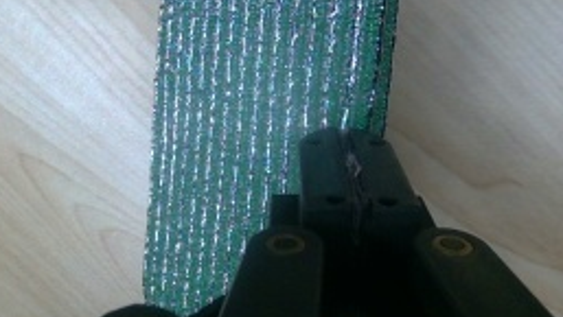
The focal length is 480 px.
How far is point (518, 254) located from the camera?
188 mm

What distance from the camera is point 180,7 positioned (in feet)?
0.570

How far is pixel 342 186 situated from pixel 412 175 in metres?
0.107

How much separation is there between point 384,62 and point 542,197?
10.7 cm

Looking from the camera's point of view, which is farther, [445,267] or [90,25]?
[90,25]

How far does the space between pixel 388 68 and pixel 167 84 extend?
0.092 meters

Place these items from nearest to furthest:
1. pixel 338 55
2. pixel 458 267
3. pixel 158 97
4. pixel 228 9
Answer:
pixel 458 267, pixel 338 55, pixel 228 9, pixel 158 97

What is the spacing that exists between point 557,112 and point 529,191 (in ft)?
0.105

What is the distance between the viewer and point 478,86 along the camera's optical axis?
178mm

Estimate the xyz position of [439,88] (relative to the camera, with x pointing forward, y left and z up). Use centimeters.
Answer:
(18.0, -6.0, 2.7)

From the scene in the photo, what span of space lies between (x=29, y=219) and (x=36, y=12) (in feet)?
0.279

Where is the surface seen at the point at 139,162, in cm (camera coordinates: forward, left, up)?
(19.4, 5.7, -0.2)

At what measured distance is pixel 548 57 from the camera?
0.175 m

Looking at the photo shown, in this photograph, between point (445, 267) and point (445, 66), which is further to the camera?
point (445, 66)

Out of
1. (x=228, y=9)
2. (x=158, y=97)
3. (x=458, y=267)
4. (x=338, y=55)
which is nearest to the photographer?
(x=458, y=267)

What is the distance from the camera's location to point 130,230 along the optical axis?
199 millimetres

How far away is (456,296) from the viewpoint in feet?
0.200

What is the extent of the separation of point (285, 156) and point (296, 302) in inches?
3.45

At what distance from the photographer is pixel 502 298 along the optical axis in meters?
0.060

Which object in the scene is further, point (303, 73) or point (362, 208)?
point (303, 73)

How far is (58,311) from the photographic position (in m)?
0.208

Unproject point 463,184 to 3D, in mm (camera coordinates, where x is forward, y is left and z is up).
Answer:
(185, -71, -10)

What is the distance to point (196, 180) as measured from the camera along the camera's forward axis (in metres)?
0.174
